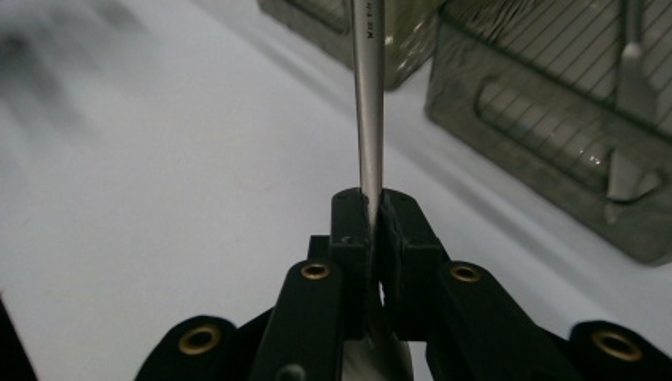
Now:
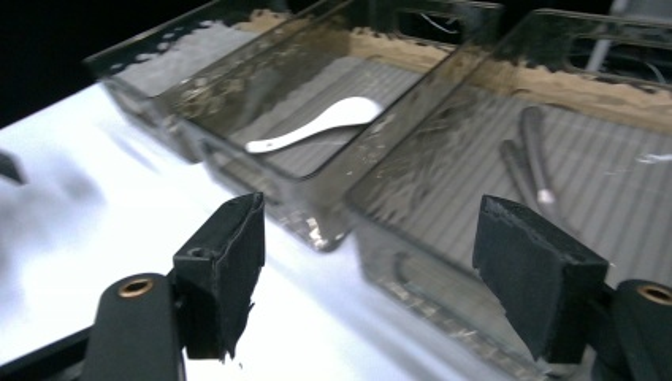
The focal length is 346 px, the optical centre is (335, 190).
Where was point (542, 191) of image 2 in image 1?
[630, 45]
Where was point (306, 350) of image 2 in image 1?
hidden
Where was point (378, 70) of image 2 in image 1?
out of view
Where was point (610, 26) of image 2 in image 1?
out of view
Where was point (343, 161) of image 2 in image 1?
out of view
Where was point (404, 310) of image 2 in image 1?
[466, 148]
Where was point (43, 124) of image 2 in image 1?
out of view
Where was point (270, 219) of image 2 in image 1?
[328, 57]
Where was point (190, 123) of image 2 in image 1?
out of view
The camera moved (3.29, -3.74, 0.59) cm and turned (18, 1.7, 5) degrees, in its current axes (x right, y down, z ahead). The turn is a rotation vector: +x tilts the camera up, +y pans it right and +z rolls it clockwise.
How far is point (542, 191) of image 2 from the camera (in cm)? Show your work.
Match in image 1: (630, 45)
Lens distortion: small
Without the rotation = (630, 45) rotated by (-18, -1.7, -5) degrees = (582, 142)
Disparity in y = 142 - 191 = -49 px
Pixels from centre = 142 - 190 = -48 px
Depth = (focal length * move down - pixels from centre * move ahead) / disparity = (346 * (-3.74) - (-48) * 0.59) / (-49) = (-1294.04 - (-28.32)) / (-49) = -1265.72 / (-49) = 25.8 cm
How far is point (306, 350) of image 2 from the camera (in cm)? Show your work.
Match in image 1: hidden, so can't triangulate
Depth ≈ 20.2 cm
